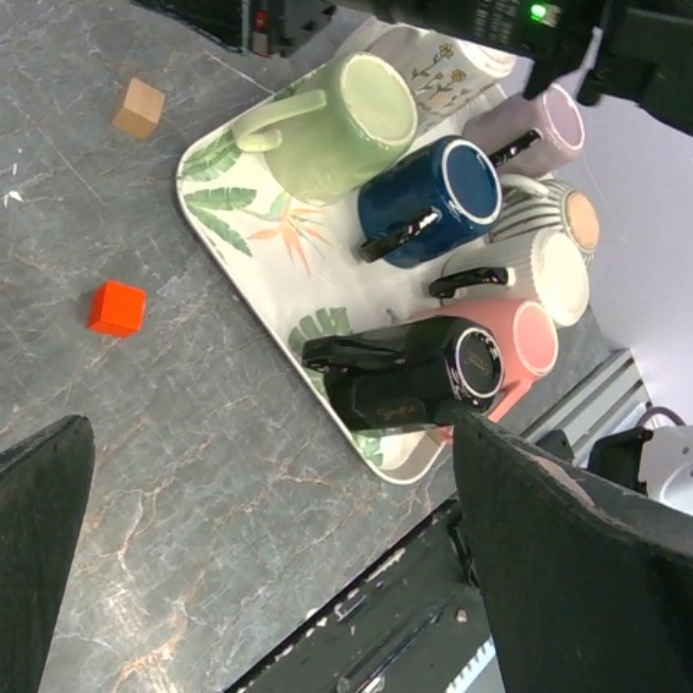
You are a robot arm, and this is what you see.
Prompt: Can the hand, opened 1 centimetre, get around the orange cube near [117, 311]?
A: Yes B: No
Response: B

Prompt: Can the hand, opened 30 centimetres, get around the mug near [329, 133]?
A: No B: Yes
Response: B

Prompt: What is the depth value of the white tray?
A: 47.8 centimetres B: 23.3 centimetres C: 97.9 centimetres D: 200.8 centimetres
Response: A

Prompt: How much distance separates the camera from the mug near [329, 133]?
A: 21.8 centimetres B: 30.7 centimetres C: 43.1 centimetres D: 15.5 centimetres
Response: C

